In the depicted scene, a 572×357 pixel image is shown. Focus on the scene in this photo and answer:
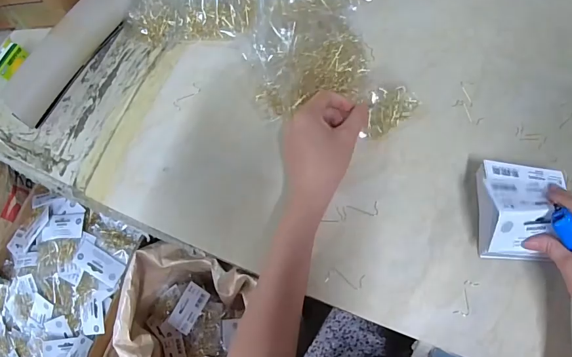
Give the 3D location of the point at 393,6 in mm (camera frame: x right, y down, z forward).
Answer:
(139, -246, 511)

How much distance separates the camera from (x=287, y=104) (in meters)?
0.44

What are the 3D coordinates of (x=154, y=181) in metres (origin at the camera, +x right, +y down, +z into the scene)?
(-0.155, -0.001, 0.457)

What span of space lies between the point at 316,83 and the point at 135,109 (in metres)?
0.23

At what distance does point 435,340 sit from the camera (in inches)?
14.67

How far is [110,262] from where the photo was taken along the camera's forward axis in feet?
2.24

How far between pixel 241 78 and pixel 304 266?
0.25 metres

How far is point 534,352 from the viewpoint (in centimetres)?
34.5

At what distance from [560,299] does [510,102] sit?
251 mm

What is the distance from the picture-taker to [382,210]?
0.42 m

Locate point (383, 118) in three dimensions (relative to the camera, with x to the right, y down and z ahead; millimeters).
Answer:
(107, -69, 442)

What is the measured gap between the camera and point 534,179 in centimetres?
37.3

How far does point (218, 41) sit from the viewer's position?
0.52m

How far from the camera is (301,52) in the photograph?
0.44 m

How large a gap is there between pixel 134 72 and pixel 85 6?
14.5 cm

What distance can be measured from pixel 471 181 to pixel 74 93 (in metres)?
0.54

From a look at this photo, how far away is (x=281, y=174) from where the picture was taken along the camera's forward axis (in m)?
0.44

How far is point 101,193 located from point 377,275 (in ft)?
1.12
